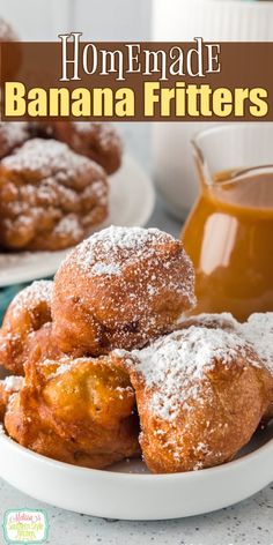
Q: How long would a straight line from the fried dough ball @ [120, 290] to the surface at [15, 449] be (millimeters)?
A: 65 millimeters
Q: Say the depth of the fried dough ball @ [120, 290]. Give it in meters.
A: 0.512 meters
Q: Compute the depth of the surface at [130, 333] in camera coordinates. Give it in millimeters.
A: 514 millimeters
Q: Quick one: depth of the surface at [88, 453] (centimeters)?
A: 50.4 centimeters
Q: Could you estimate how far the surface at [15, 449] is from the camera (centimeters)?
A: 50.4 centimeters
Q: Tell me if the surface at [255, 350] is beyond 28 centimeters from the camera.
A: yes
